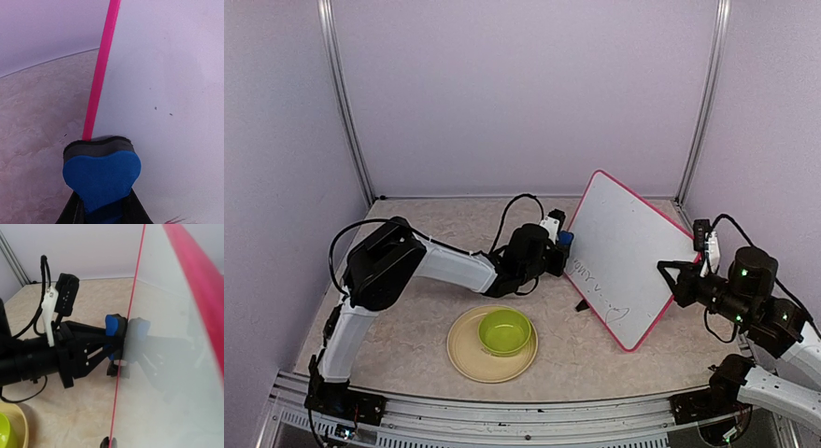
What depth would a depth sensor at the camera report for the blue heart-shaped eraser seen at (102,179), in cm? Just the number.
7.7
Compute the norm of the vector from the surface at (82,159) to the blue heart-shaped eraser seen at (102,179). [cm] Just the number.
1.5
Give the depth of the surface at (56,14) relative to the camera. [cm] Just the number.
32.7
Looking at this photo, what's the depth of the surface at (85,218), in cm? Just the number.
7.8
Depth of the surface at (17,31) minus depth of the surface at (102,193), in cm? Just the number.
21.4
Depth estimate for the surface at (9,37), please. [cm] Just the number.
28.7
The surface at (82,159) or the surface at (4,137), which one's closer?
surface at (82,159)
